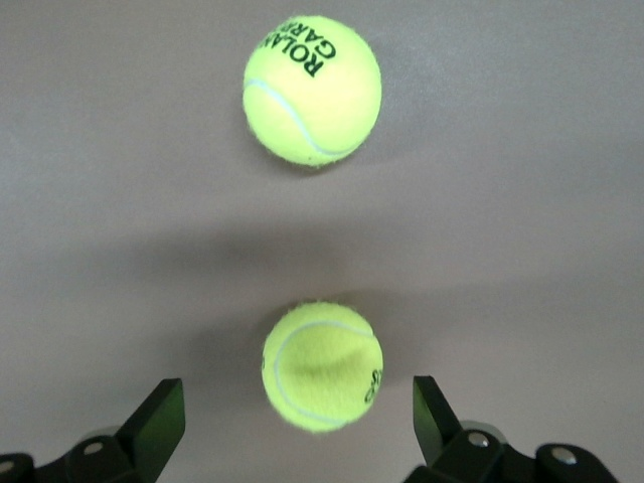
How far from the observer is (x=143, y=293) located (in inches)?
9.52

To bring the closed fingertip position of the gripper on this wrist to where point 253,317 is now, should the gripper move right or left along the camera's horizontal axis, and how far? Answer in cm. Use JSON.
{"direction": "left", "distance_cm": 3.4}

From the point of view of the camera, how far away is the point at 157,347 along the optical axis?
24.9 cm

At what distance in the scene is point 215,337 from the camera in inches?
9.74

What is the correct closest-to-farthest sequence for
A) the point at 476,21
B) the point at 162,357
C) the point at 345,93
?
the point at 345,93 < the point at 476,21 < the point at 162,357

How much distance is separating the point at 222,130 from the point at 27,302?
0.17 m

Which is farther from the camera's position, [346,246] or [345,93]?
[346,246]

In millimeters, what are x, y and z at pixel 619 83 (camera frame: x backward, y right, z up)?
(-217, 166, 90)

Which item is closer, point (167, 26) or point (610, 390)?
point (167, 26)

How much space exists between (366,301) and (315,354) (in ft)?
0.20

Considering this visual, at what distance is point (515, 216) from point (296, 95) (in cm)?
15.1

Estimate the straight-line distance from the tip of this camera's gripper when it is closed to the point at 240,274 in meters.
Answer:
0.10

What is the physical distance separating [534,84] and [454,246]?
10.1 centimetres

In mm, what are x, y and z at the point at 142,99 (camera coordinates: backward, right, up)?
(-219, -103, 82)

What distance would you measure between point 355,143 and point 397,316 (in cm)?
11.5

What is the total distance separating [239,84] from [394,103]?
88 millimetres

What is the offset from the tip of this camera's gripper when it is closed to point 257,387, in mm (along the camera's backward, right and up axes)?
(-91, -33, -35)

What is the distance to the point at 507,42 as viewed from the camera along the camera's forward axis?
0.21 metres

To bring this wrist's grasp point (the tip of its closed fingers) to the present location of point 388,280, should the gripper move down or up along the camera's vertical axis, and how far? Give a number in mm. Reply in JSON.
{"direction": "up", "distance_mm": 37}

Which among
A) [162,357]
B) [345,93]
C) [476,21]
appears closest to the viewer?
[345,93]

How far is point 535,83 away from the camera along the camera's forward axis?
0.712ft

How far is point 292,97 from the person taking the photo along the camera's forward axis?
16.3cm

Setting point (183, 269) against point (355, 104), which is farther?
point (183, 269)

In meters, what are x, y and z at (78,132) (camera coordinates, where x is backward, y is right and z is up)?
(-0.223, -0.142, 0.064)

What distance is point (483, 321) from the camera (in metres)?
0.24

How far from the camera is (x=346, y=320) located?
8.08 inches

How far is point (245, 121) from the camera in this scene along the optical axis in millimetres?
222
